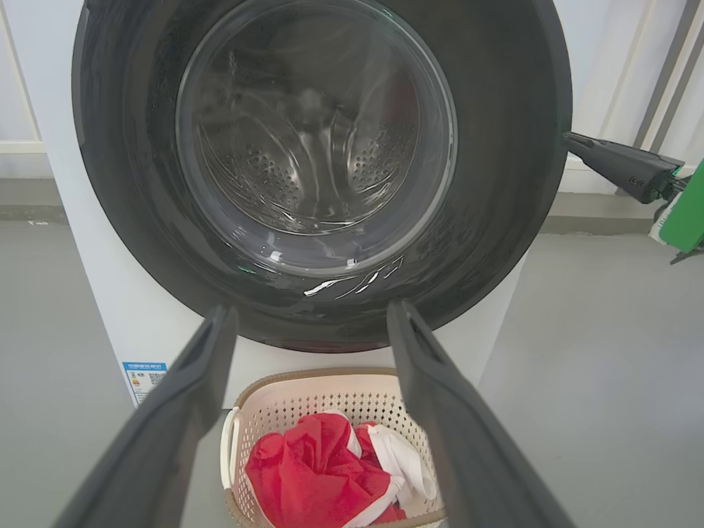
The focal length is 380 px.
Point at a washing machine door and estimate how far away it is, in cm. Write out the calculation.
Location: (504, 171)
Edge pixels: (84, 164), (563, 164)
Span in the image = 563 − 84 = 479 px
Real span ≈ 47.1 cm
Distance = focal length × real span / span in the image = 380 × 47.1 / 479 = 37.4 cm
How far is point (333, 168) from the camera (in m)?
0.473
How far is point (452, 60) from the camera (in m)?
0.349
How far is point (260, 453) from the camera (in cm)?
47.0
